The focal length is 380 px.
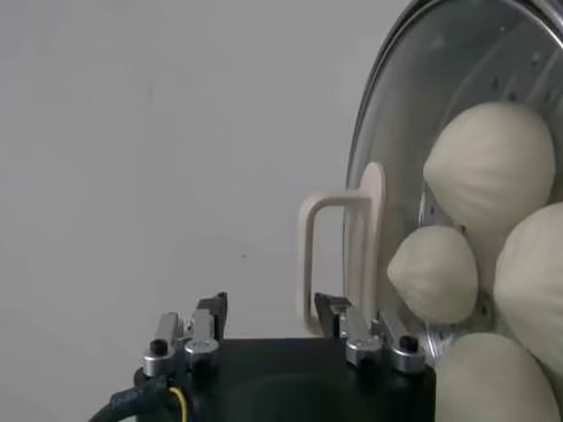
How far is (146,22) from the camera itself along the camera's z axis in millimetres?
514

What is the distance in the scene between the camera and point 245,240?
0.520m

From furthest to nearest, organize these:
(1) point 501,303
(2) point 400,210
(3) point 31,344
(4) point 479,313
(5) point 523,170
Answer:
(3) point 31,344, (2) point 400,210, (4) point 479,313, (5) point 523,170, (1) point 501,303

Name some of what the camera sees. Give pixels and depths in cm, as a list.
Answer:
- steamer (386, 127): 32.8 cm

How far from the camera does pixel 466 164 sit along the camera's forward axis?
0.730ft

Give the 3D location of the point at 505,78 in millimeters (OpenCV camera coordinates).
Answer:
(145, -86, 256)

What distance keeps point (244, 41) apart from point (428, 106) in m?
0.308

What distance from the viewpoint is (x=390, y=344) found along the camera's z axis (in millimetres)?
170

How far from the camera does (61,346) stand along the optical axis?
49.7 centimetres

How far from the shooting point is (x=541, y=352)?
0.558 feet

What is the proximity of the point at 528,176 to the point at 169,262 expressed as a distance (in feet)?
1.396

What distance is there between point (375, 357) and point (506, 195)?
4.77 inches

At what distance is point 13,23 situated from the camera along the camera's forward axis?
501mm

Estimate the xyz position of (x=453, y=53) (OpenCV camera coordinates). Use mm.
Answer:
(115, -106, 262)

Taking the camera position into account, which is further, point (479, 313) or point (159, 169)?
point (159, 169)

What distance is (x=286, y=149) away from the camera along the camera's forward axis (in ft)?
1.719

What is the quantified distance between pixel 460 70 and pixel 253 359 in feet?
0.798

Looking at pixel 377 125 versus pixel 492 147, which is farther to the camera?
pixel 377 125
